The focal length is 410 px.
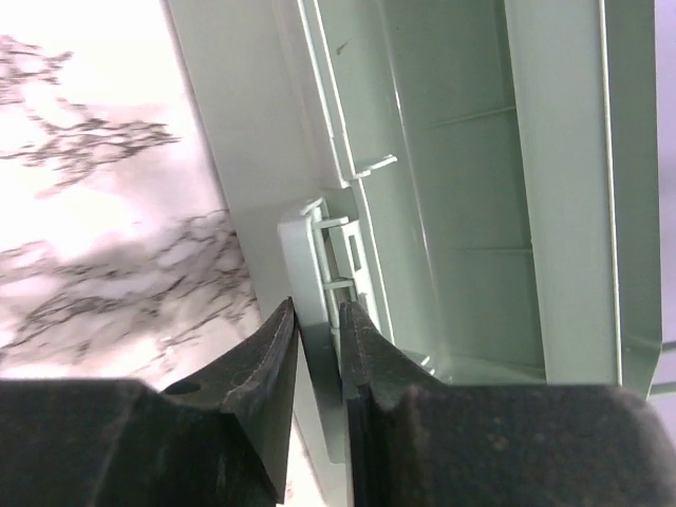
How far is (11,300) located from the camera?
170mm

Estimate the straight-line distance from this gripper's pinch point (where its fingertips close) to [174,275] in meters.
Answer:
0.110

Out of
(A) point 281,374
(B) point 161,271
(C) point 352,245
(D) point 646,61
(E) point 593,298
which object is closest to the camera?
(A) point 281,374

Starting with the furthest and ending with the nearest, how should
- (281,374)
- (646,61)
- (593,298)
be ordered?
(646,61) > (593,298) > (281,374)

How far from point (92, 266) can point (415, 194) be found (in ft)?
0.752

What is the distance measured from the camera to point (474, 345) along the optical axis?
13.30 inches

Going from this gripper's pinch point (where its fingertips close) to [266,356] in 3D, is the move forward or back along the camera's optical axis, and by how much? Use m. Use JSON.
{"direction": "back", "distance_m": 0.057}

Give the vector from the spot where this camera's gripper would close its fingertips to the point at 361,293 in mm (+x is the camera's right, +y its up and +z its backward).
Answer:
(15, 4, -22)

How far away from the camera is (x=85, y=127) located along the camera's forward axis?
188 mm

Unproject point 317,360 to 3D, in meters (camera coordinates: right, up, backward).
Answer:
(-0.008, -0.034, -0.137)

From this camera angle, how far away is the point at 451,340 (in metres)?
0.349

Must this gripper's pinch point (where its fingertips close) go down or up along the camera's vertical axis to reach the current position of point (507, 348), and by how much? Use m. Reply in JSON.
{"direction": "down", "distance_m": 0.051}

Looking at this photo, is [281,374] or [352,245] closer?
[281,374]

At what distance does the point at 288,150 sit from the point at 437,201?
0.157 m

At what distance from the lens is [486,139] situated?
0.289 metres

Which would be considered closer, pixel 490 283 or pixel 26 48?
pixel 26 48

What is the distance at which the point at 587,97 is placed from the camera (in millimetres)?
208

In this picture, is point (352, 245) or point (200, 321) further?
point (200, 321)

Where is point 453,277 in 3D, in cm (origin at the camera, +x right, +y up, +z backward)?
(9.2, -1.5, -33.6)

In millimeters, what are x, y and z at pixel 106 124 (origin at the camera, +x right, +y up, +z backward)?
(-112, 64, -195)

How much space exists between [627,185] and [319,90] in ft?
0.912

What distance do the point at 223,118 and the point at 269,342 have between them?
0.519 feet

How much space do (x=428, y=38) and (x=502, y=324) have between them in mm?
218

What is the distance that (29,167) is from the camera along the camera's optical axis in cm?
17.4

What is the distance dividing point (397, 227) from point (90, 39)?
0.225 metres

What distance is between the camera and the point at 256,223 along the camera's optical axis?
23.5 cm

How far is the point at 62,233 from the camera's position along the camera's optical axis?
18.3 centimetres
